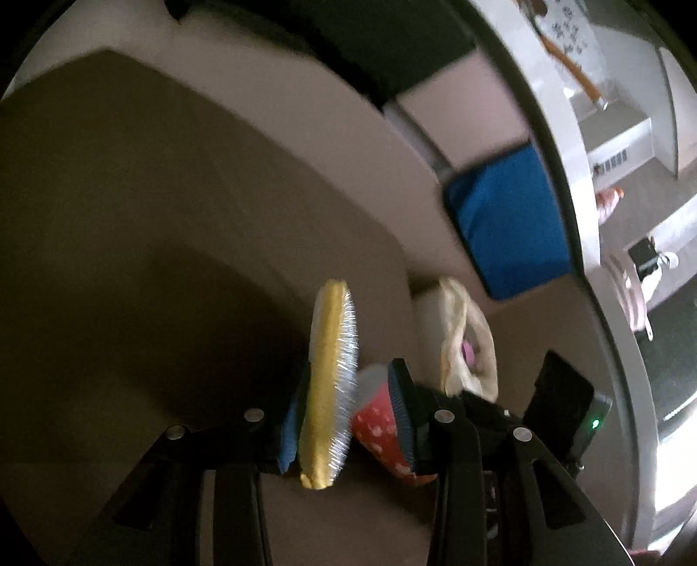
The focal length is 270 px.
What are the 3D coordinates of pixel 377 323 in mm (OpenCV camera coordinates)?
(29, 31, 278)

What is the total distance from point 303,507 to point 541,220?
20.21 inches

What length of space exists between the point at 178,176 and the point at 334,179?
0.23 metres

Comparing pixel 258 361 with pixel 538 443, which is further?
pixel 258 361

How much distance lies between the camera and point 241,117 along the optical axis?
0.26 meters

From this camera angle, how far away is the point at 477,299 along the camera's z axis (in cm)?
56.9

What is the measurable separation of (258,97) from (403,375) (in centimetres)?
32.9

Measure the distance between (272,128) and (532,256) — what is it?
50.7 cm

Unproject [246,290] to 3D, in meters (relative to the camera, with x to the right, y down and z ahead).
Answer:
(-0.070, -0.003, 0.175)

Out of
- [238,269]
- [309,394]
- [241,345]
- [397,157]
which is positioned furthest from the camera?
[397,157]

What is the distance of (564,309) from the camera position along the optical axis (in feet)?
1.57

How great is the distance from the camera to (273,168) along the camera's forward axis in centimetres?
26.2

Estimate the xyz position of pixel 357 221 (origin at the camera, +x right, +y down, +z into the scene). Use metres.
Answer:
(0.011, -0.097, 0.350)

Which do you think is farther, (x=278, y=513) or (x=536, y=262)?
(x=536, y=262)

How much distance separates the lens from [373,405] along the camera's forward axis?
6.53 inches

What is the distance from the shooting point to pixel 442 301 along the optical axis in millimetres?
385

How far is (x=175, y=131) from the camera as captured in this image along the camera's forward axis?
172 millimetres

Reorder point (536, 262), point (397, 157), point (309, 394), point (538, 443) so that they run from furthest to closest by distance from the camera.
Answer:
point (536, 262)
point (397, 157)
point (309, 394)
point (538, 443)

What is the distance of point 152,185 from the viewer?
14.1cm

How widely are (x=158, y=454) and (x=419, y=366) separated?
0.29 meters

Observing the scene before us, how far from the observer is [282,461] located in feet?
0.21

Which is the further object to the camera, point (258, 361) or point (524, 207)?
point (524, 207)

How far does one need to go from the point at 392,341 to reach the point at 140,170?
28.7cm
